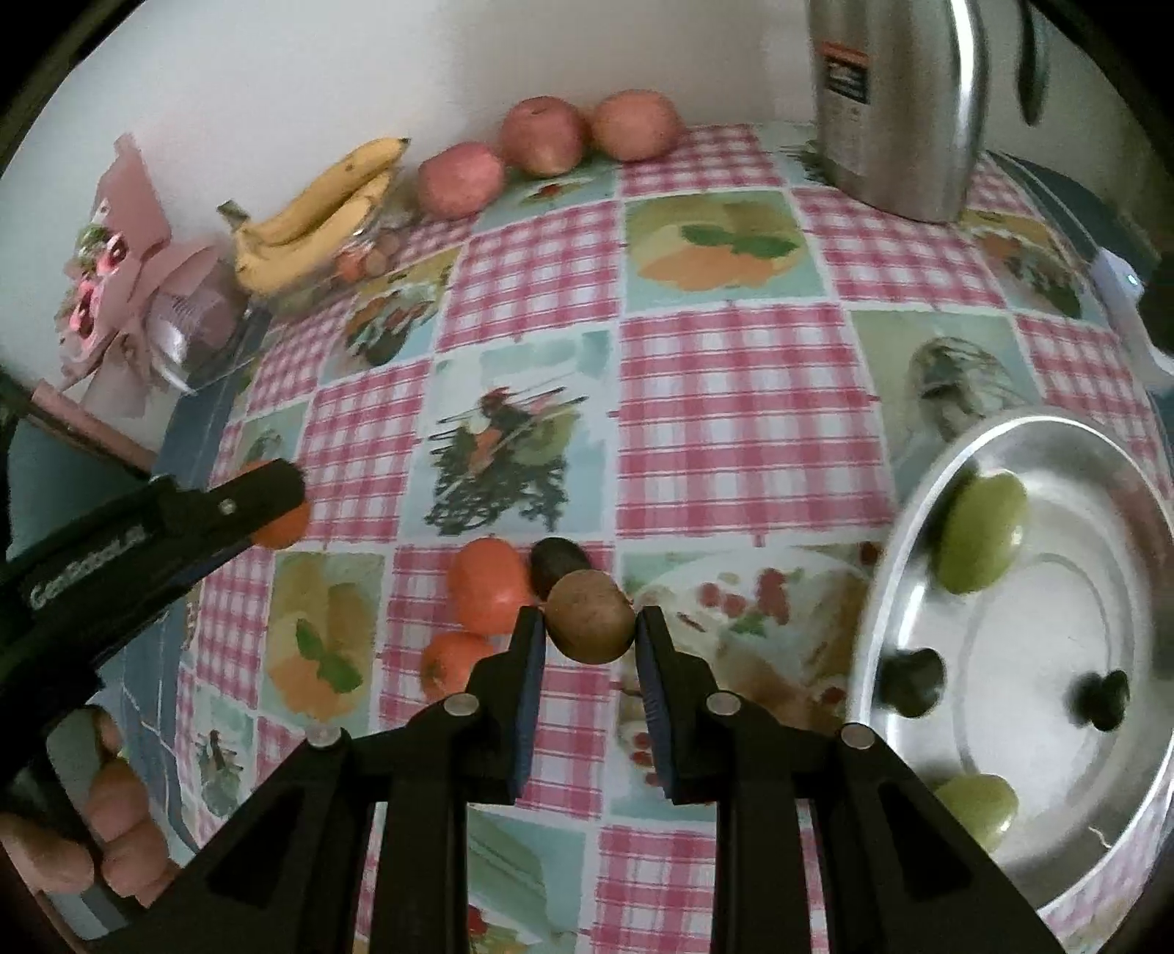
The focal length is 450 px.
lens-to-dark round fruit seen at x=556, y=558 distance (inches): 7.1
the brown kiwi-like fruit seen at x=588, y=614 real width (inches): 0.9
